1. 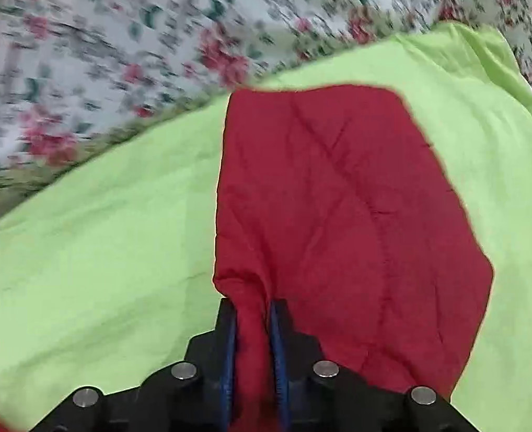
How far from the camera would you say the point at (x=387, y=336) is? 13.4 centimeters.
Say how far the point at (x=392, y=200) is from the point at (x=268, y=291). 9.3 centimeters.
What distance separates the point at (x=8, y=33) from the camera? 14.8 centimeters.
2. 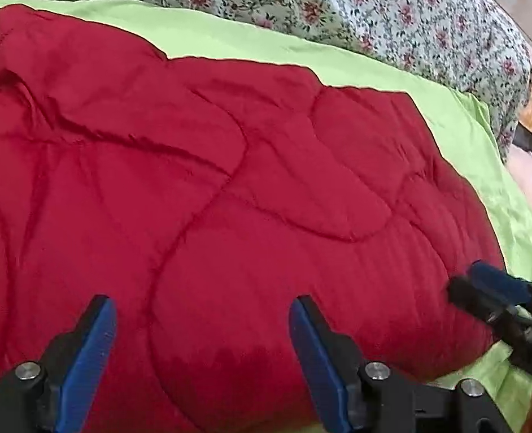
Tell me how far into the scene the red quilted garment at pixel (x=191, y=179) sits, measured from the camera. 19.2 centimeters.
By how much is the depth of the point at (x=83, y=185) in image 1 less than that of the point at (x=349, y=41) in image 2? 40.0 centimeters.
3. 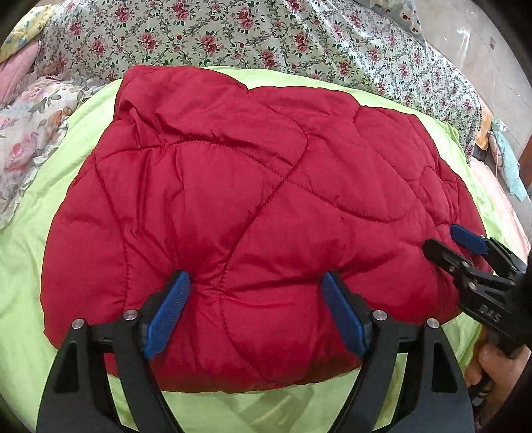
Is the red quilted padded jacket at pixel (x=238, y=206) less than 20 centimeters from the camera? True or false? True.
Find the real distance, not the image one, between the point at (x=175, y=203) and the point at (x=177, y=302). 5.4 centimeters.
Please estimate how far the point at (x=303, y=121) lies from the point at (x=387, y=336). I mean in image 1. 13.8 centimeters.
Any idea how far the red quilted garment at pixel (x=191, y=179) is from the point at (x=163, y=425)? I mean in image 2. 13.0 centimeters.
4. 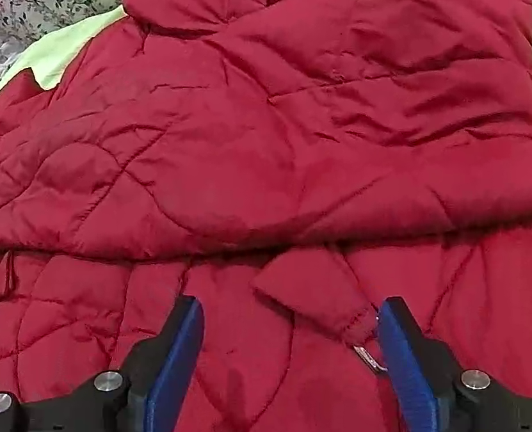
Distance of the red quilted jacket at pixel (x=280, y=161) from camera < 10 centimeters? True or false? False.
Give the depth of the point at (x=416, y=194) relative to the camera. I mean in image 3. 14.1 centimeters.
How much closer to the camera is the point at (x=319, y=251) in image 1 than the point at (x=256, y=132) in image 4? 5.6 centimeters.
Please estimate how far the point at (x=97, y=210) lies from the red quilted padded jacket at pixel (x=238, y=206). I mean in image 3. 9.1 centimeters.
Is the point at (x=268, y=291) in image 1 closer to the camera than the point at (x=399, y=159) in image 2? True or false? True.
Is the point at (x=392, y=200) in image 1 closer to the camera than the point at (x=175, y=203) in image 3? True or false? False.
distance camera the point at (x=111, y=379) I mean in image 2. 12.2 centimeters.
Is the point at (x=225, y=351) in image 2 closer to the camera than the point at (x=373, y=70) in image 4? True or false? True.
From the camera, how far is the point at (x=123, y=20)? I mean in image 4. 36.8 centimeters.
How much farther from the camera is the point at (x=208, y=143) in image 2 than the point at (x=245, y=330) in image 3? 12.0 centimeters.
